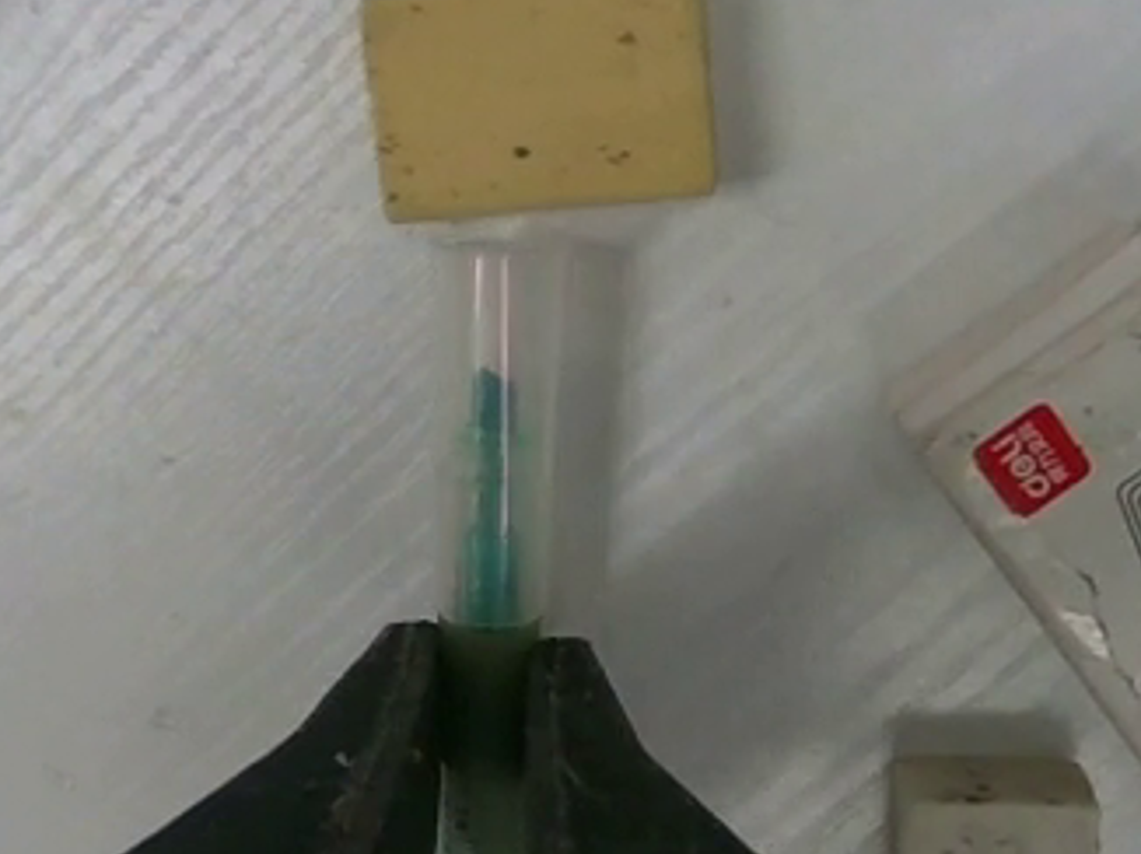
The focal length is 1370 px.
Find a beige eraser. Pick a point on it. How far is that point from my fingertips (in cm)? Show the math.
Where the fingertips would meet: at (481, 660), depth ≈ 14.9 cm
Beige eraser: at (526, 89), depth ≈ 12.8 cm
Ahead = object depth - fingertip depth = 12.8 - 14.9 = -2.1 cm
Right of the fingertips ≈ 0.5 cm
Down from the fingertips ≈ -5.6 cm
Distance = sqrt(ahead^2 + right^2 + down^2) = sqrt((-2.1)^2 + 0.5^2 + (-5.6)^2) = 6.0 cm
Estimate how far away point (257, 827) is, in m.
0.09
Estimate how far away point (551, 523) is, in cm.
15.0
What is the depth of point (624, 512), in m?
0.15
